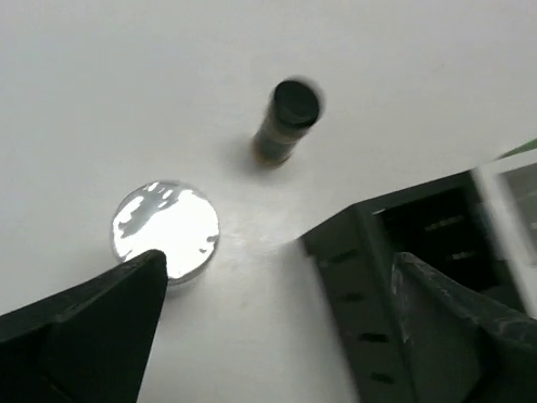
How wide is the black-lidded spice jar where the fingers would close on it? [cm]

3.4 cm.

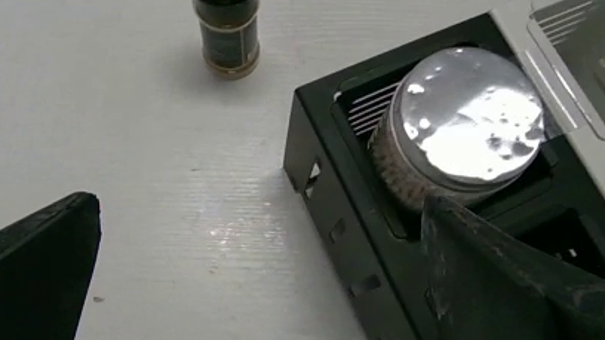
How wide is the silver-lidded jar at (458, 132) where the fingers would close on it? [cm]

7.2 cm.

